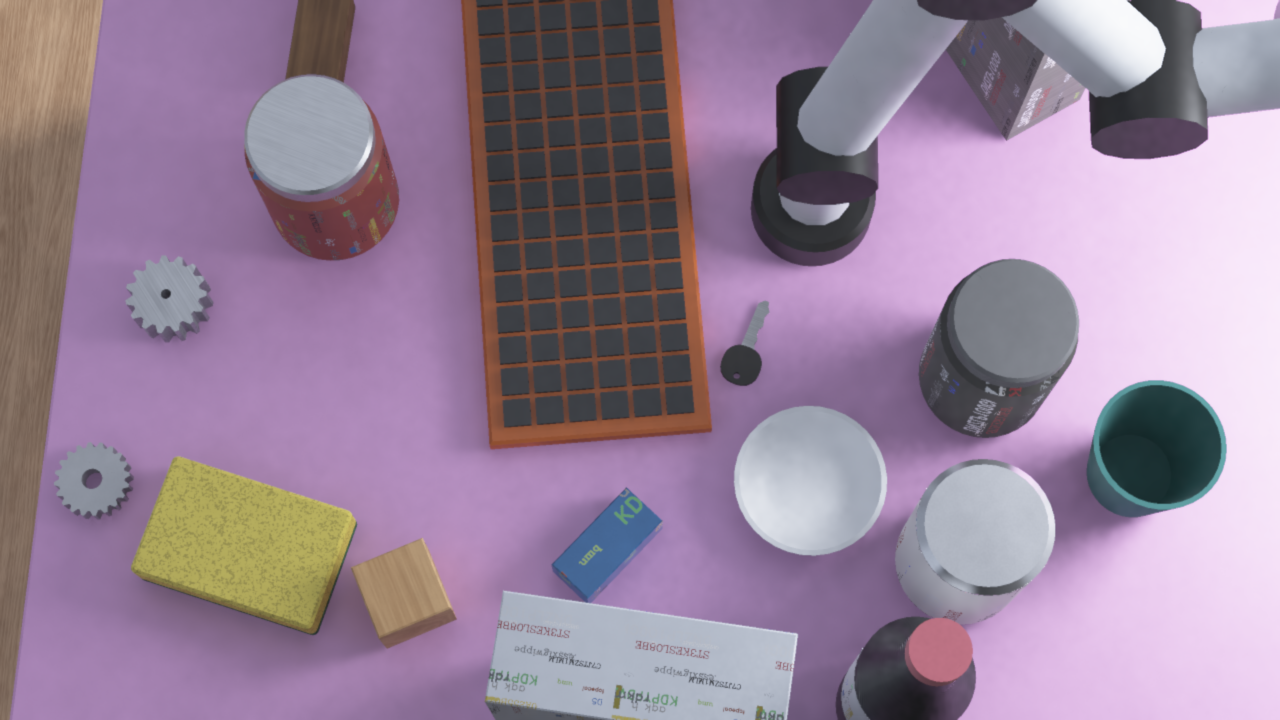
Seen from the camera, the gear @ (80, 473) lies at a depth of 4 feet.
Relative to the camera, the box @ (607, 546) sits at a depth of 4 feet.
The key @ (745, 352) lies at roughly 4 feet from the camera.
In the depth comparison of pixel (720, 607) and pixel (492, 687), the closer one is pixel (492, 687).
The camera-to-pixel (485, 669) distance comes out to 4 feet.
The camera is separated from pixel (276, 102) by 4 feet.
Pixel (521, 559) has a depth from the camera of 4 feet.
